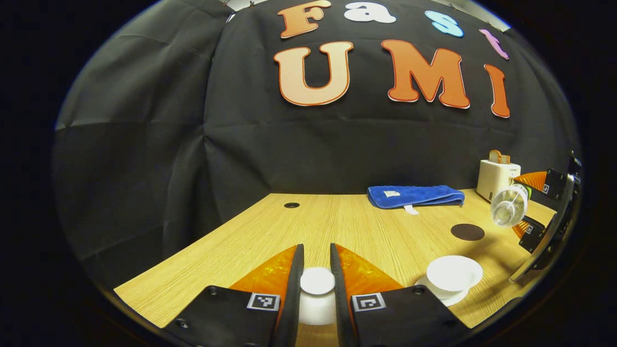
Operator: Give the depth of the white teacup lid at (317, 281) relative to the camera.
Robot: Roughly 9.4 centimeters
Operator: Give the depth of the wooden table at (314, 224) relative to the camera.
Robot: Roughly 46.6 centimeters
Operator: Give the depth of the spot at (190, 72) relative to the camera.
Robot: Roughly 47.0 centimeters
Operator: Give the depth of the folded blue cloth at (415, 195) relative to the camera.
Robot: Roughly 55.3 centimeters
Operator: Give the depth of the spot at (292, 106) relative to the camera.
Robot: Roughly 63.2 centimeters
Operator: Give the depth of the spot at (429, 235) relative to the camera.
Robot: Roughly 32.8 centimeters
